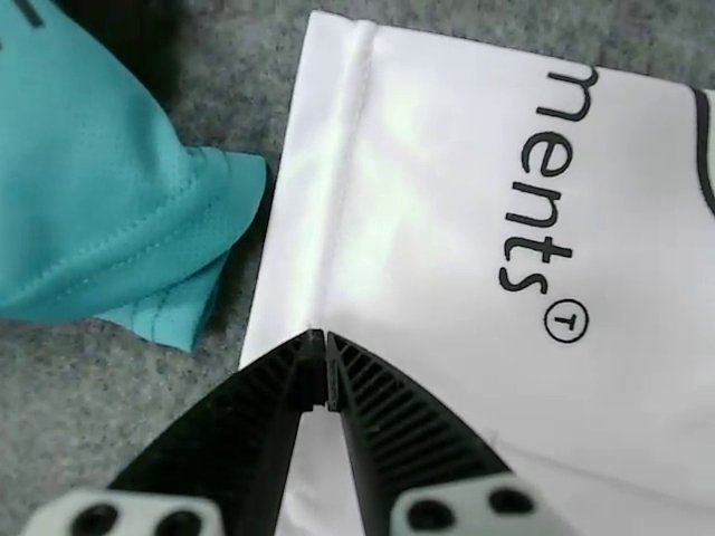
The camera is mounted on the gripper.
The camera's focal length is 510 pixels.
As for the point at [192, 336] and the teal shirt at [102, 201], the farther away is the point at [192, 336].
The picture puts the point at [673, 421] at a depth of 5.2 inches.
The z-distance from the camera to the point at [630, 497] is 5.2 inches.
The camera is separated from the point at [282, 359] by 4.4 inches.
